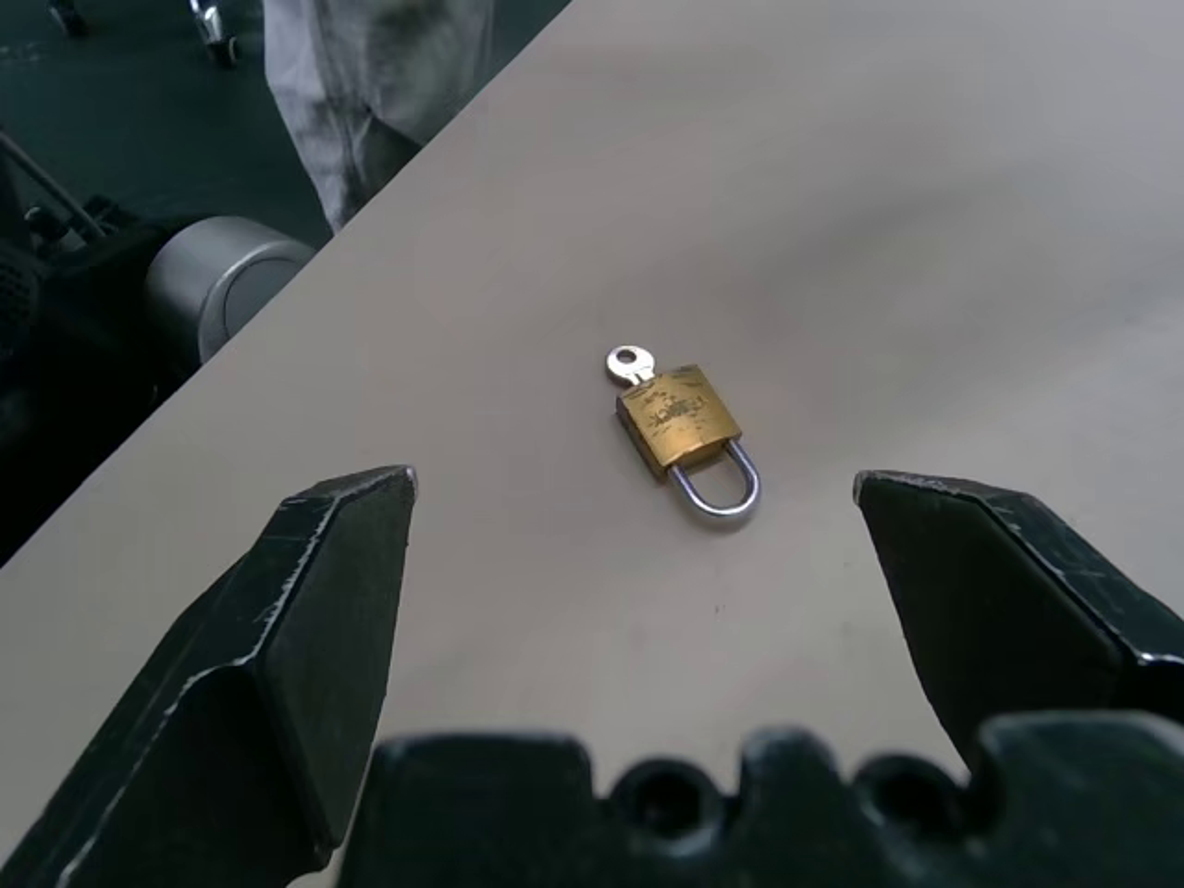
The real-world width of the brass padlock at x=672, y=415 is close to 23 mm.
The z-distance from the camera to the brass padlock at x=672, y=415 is 173 mm.
